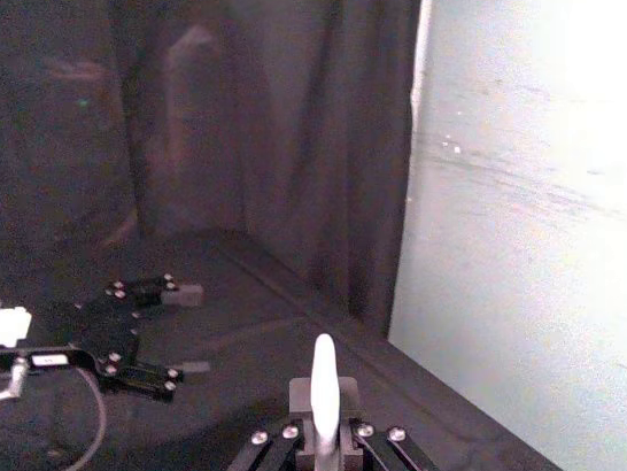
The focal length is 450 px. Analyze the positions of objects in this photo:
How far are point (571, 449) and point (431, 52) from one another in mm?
678

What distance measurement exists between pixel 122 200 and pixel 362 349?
19.30 inches

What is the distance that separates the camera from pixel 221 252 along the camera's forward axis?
76.8cm

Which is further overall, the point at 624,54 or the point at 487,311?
the point at 487,311

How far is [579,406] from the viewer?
69.3 centimetres

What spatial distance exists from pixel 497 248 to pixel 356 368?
377mm

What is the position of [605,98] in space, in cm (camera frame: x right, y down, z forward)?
(37.5, -17.7, 58.9)

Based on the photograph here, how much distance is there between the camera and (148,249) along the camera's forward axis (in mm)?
761

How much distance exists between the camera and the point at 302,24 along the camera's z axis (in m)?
0.75

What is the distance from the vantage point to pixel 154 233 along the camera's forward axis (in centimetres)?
81.6

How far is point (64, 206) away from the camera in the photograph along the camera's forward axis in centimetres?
72.0

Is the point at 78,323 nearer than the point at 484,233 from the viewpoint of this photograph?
Yes

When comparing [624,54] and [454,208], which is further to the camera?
[454,208]

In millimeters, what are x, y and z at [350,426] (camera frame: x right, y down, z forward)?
(11, 58, 138)

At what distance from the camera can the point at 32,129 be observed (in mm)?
656

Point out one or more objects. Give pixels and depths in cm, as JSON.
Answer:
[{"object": "spoon handle", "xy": [324, 387], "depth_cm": 14.3}]

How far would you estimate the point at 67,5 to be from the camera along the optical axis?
24.10 inches

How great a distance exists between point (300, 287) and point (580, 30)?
51.1cm
